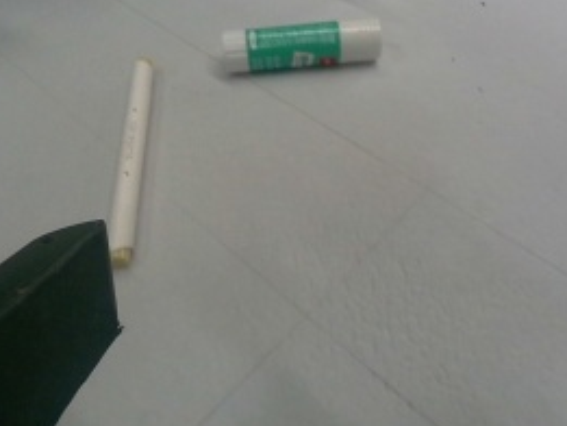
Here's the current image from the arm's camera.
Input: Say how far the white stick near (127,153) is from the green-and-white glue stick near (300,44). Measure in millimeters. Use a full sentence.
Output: A straight line from the white stick near (127,153) to the green-and-white glue stick near (300,44) would be 120 mm long.
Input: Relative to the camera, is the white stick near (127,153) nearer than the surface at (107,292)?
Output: no
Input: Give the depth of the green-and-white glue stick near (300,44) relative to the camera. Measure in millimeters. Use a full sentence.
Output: The distance between the camera and the green-and-white glue stick near (300,44) comes out to 282 mm.
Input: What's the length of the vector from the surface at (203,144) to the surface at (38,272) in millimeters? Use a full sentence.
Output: distance from the surface at (203,144) to the surface at (38,272) is roughly 202 mm
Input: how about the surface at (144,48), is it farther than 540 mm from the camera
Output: no
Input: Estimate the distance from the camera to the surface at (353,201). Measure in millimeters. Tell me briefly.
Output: The scene depth at the surface at (353,201) is 237 mm.
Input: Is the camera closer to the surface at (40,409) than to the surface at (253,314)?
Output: yes
